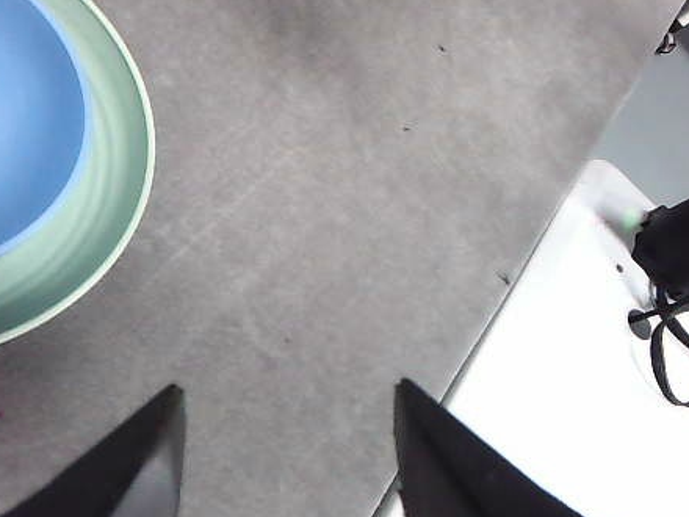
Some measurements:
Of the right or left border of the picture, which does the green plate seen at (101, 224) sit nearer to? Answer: left
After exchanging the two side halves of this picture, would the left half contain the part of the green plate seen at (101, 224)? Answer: no
